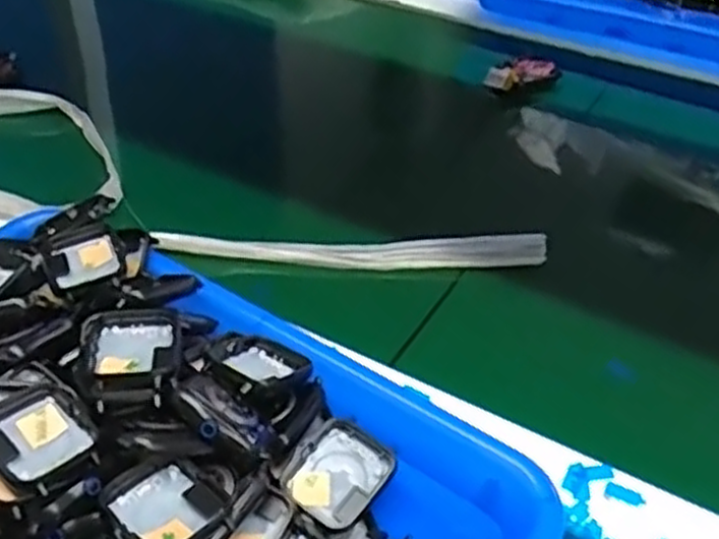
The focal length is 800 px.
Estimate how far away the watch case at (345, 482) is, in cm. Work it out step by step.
Edges: (365, 434), (305, 512)
Real span ≈ 4.1 cm
Span in pixels = sqrt((365 - 305)^2 + (512 - 434)^2) = 98 px
Distance from the camera = focal length * real span / span in pixels = 800 * 4.1 / 98 = 33.5 cm
